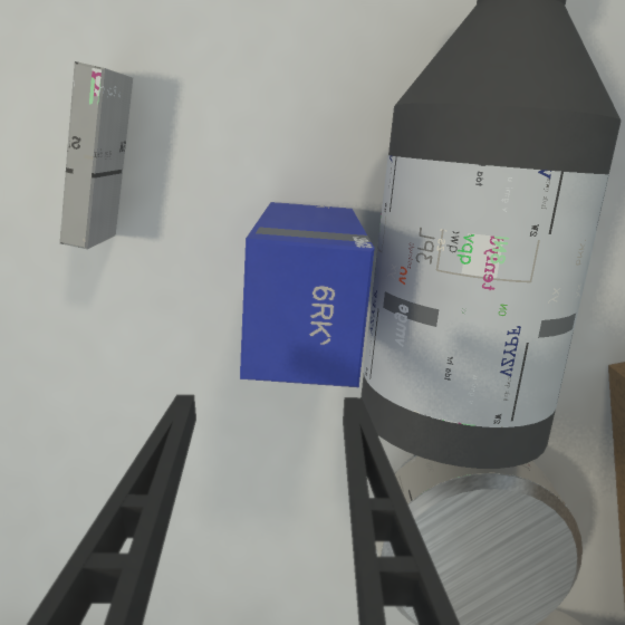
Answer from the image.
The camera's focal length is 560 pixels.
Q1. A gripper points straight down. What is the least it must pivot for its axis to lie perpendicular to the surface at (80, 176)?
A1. 0°.

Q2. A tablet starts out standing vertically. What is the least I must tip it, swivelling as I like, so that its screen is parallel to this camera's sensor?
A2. 73°.

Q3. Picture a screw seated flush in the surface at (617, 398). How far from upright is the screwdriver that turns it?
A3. 90°.

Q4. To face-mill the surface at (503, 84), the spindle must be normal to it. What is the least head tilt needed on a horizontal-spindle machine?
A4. 51°.

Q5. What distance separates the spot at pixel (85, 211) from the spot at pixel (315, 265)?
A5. 9.8 cm.

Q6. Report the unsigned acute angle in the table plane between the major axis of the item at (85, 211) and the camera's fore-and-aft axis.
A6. 12°.

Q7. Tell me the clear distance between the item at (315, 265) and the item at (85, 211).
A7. 5.9 cm.

